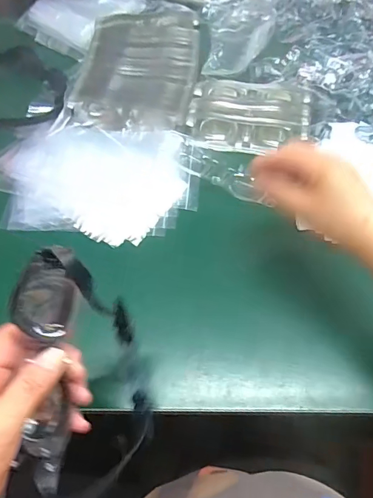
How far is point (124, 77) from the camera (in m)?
0.58
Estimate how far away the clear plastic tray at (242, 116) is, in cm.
54.9
